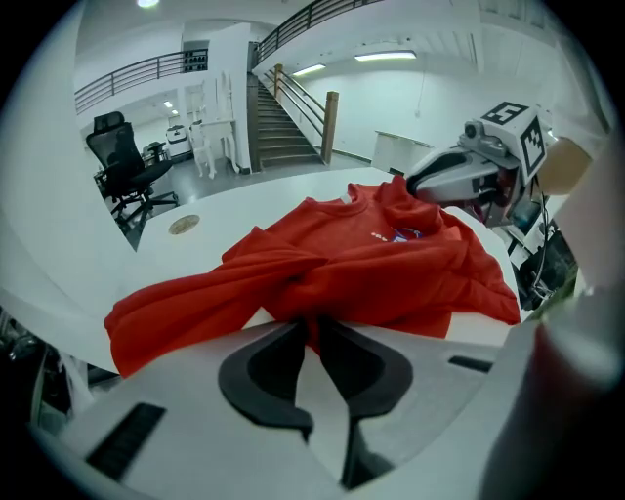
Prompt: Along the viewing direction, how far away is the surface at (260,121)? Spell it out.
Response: two hundred twenty-four centimetres

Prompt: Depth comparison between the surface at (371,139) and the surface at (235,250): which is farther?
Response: the surface at (371,139)

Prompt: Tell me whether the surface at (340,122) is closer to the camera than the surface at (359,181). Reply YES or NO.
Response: NO

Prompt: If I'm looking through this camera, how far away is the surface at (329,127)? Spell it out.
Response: two hundred thirteen centimetres

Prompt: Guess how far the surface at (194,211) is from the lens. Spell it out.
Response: twenty-four centimetres

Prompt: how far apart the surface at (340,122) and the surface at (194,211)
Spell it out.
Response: four hundred forty-four centimetres

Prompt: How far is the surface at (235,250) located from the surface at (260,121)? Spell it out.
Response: three hundred thirty-three centimetres

